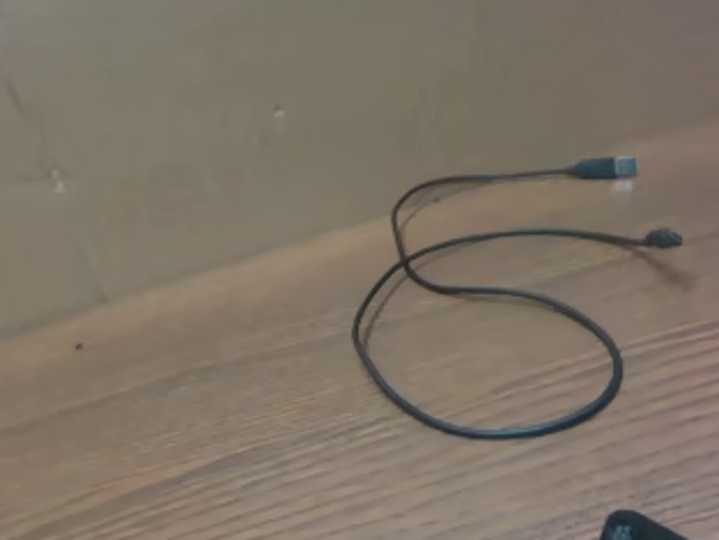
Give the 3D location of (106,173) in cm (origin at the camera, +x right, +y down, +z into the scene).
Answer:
(-20.9, -8.0, 59.2)

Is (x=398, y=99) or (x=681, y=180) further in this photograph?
(x=398, y=99)

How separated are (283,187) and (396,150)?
3.78 inches

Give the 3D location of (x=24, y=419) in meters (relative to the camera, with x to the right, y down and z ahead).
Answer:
(-0.236, 0.106, 0.494)

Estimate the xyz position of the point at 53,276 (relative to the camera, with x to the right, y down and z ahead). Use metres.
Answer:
(-0.268, 0.006, 0.623)

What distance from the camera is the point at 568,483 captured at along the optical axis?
0.34 m

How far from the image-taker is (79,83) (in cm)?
56.1

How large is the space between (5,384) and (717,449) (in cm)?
47.1

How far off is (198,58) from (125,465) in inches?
12.37

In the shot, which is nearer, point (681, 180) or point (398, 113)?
point (681, 180)

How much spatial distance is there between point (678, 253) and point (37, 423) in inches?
16.67

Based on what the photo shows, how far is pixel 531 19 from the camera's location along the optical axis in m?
0.59

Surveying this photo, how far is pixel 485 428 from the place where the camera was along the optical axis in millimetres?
382

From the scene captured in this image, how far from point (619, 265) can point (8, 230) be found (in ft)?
1.54

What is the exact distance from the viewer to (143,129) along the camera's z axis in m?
0.58

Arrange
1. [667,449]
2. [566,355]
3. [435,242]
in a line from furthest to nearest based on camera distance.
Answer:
[435,242], [566,355], [667,449]

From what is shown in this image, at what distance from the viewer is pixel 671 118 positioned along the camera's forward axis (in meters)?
0.64

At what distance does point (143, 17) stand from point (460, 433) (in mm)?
384

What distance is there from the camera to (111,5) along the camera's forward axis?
540 millimetres

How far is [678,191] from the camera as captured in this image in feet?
1.78

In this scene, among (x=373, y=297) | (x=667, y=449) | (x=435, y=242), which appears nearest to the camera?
(x=667, y=449)

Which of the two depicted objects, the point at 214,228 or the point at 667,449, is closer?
the point at 667,449

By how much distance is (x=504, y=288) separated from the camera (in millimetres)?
491
